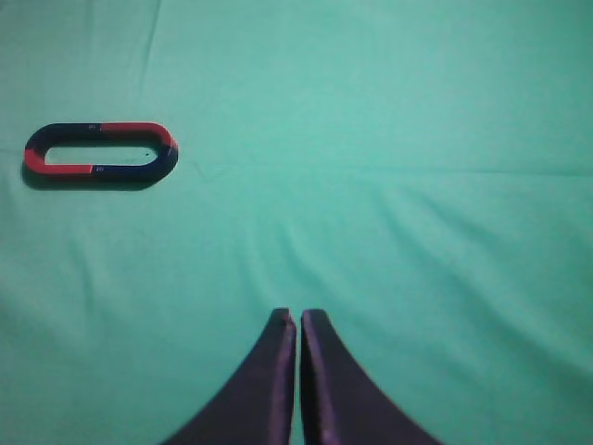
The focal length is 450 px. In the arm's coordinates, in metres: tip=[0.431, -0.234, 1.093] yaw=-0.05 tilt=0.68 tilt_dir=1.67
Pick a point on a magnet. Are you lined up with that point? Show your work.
Magnet: at (139, 170)
Where the gripper would land, going straight down: (328, 312)
Error right in the image: about -0.194 m
Error up in the image: about 0.147 m
Image right, in the arm's axes = (cos(yaw), sin(yaw)) = (cos(-0.05), sin(-0.05)) = (0.999, -0.050)
Image up, in the arm's axes = (-sin(yaw), cos(yaw)) = (0.050, 0.999)
Move = error right * image right + error up * image up = -0.194 * (0.999, -0.050) + 0.147 * (0.050, 0.999) = (-0.186, 0.157) m
Target = tip + move = (0.431, -0.234) + (-0.186, 0.157) = (0.245, -0.077) m
Distance to move = sqrt((-0.186)^2 + 0.157^2) = 0.243 m
Lined up (within 0.02 m)? 0.243 >= 0.02, so no
